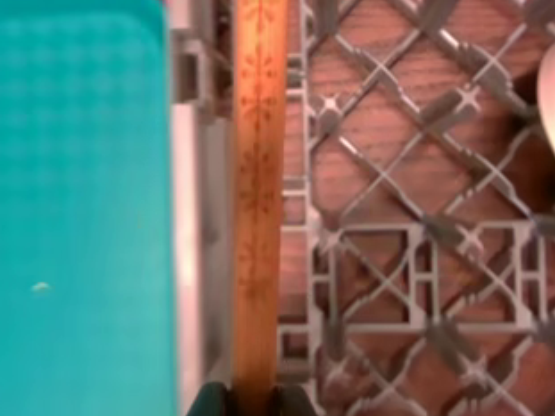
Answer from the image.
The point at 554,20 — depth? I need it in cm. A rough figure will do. It's about 29 cm away.
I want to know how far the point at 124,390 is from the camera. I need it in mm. I'd say 325 mm.
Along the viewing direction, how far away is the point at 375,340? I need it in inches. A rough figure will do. I'd say 12 in.
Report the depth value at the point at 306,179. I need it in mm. Depth: 301 mm.
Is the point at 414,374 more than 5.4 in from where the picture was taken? yes
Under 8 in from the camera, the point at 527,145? no
